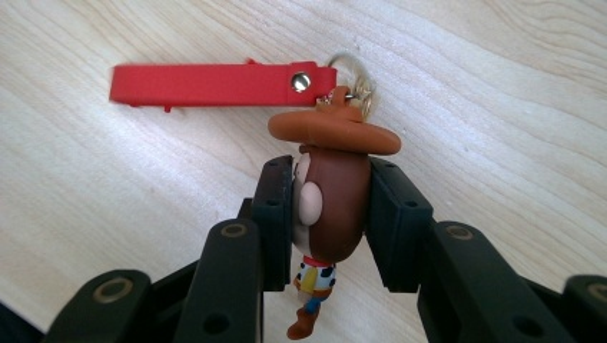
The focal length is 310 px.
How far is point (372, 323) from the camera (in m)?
0.16
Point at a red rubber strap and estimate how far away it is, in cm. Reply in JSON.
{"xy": [251, 83], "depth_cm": 14.3}
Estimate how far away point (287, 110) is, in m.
0.16
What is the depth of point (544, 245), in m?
0.16
